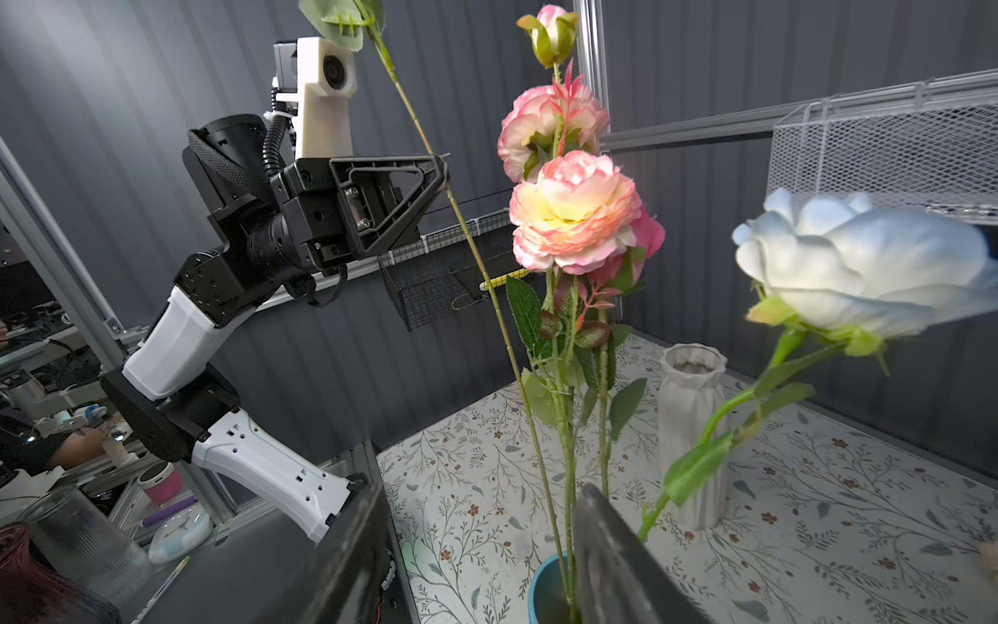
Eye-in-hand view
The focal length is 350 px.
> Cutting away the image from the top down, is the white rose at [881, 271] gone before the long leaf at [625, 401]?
yes
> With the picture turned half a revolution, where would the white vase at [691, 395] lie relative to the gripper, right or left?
left
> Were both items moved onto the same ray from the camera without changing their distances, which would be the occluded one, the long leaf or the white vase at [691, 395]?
the white vase
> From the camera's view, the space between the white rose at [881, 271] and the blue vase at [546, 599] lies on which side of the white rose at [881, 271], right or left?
left
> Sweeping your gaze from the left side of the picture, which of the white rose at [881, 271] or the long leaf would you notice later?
the white rose
